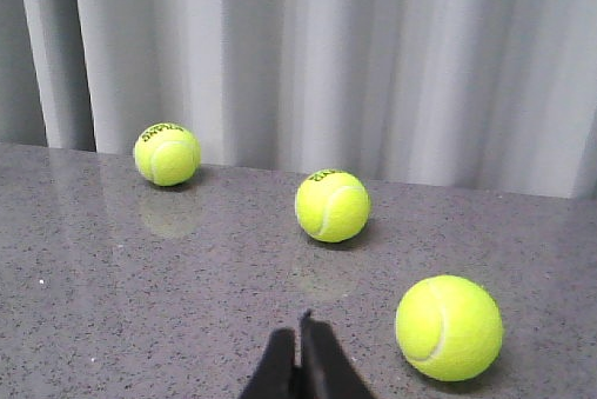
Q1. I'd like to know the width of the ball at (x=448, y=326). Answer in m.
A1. 0.066

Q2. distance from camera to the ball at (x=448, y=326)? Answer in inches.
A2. 13.8

